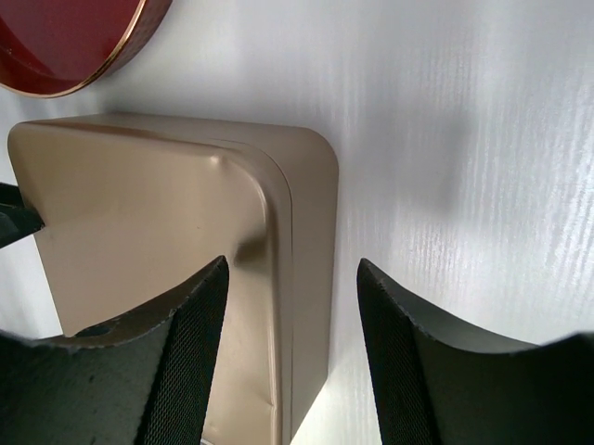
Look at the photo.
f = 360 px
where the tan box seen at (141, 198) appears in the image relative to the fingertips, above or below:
above
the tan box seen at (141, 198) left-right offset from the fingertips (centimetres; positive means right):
-7
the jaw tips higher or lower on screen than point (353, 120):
lower
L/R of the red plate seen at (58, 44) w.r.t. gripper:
left
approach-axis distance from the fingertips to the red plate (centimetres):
17
